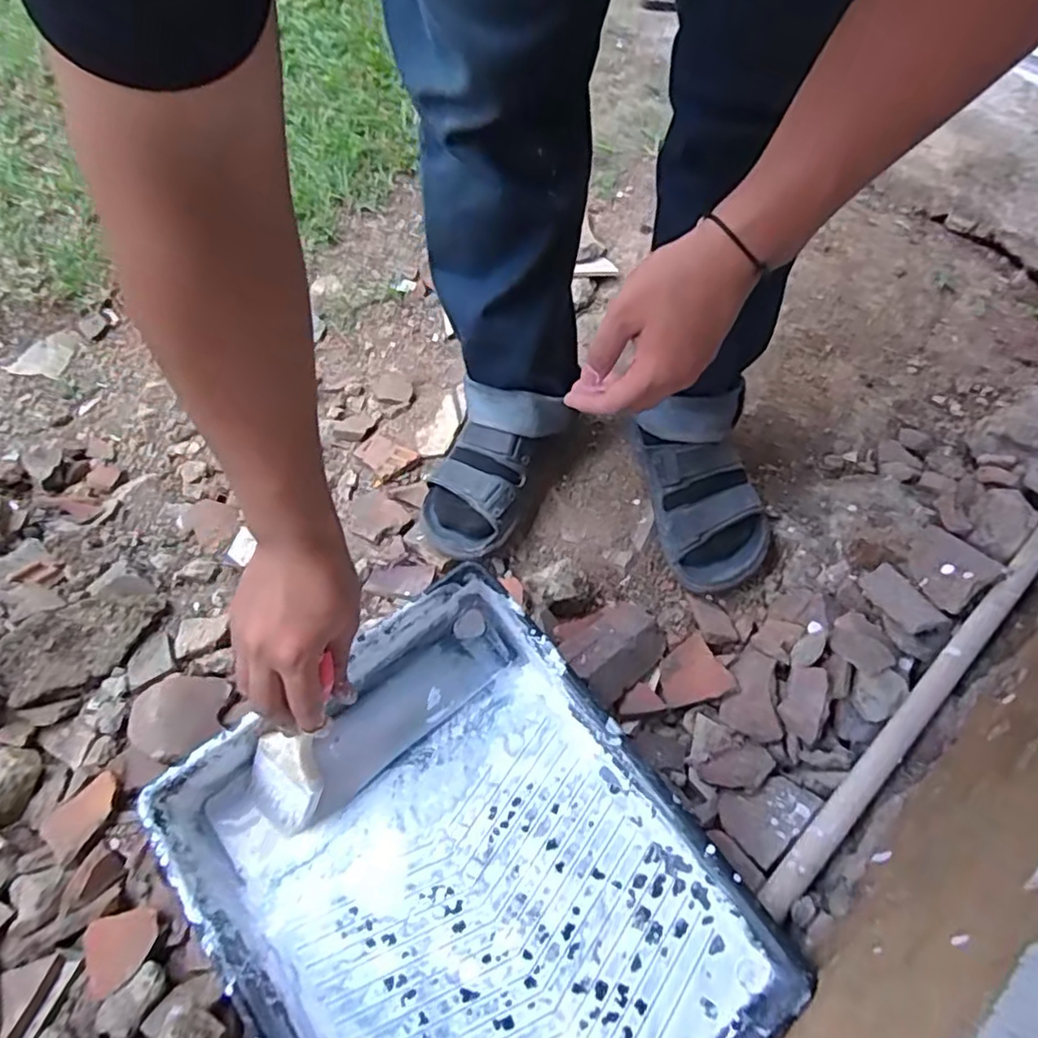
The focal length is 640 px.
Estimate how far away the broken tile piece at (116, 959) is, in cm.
42.0
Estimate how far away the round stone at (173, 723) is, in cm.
51.7
